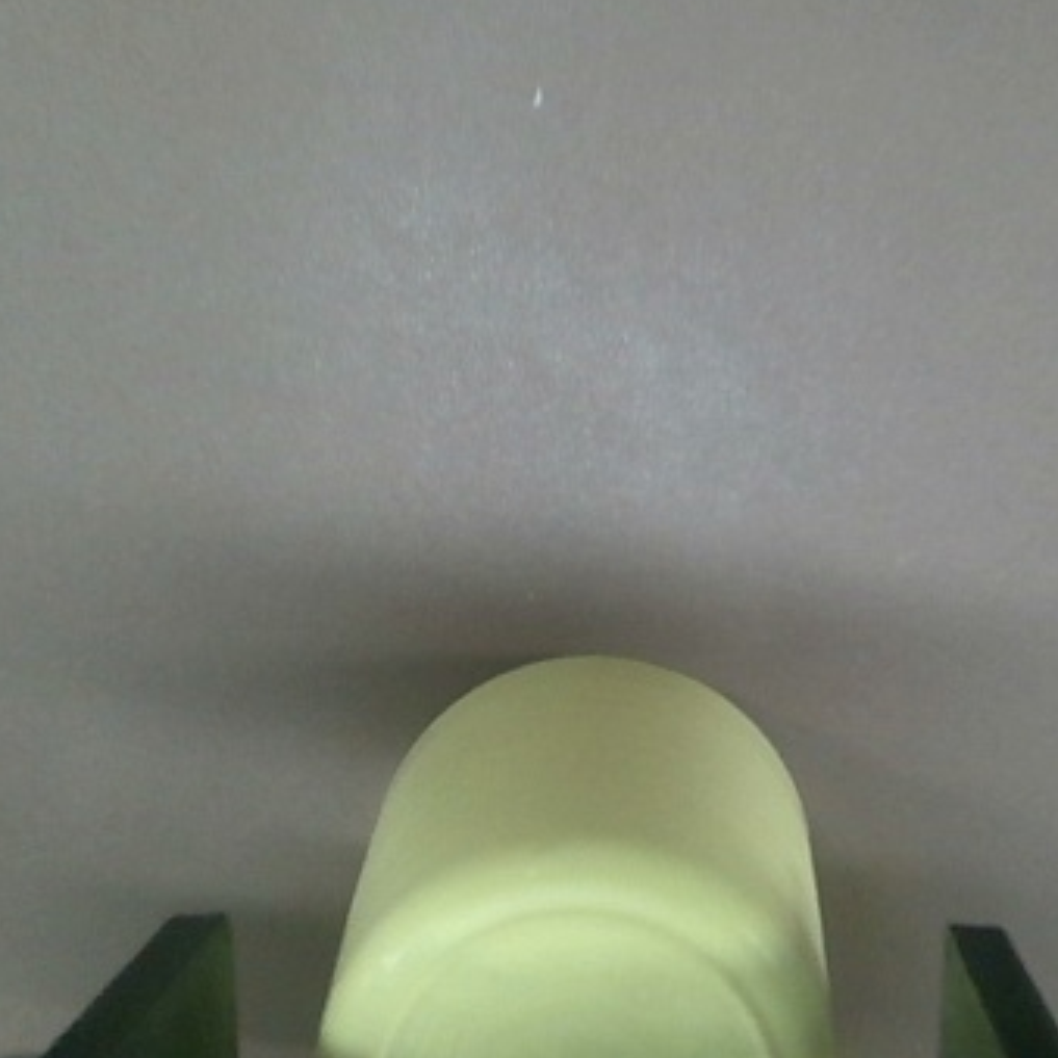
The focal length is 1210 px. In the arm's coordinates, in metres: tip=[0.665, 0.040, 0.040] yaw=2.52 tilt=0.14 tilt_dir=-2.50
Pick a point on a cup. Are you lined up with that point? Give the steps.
Cup: pixel (578, 965)
Where the gripper would land: (599, 956)
Error right in the image ≈ -0.002 m
Error up in the image ≈ 0.012 m
Image right, in the arm's axes = (cos(yaw), sin(yaw)) = (cos(2.52), sin(2.52)) = (-0.813, 0.582)
Image up, in the arm's axes = (-sin(yaw), cos(yaw)) = (-0.582, -0.813)
Move = error right · image right + error up · image up = -0.002 · (-0.813, 0.582) + 0.012 · (-0.582, -0.813) = (-0.005, -0.011) m
Goal = tip + move = (0.665, 0.040) + (-0.005, -0.011) = (0.660, 0.029) m
Length of the move = √((-0.005)² + (-0.011)²) = 0.012 m
Lined up (within 0.02 m)? 0.012 < 0.02, so yes
